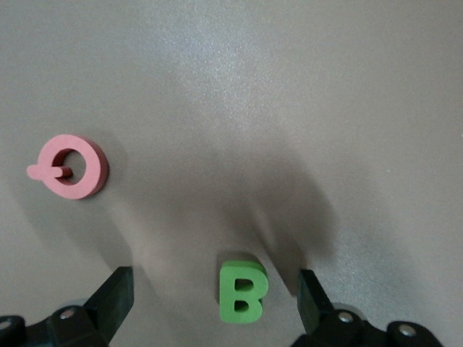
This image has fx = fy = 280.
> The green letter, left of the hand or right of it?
right
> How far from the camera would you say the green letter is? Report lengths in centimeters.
14.1
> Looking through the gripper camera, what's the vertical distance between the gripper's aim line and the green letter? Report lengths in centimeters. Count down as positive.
-1.3
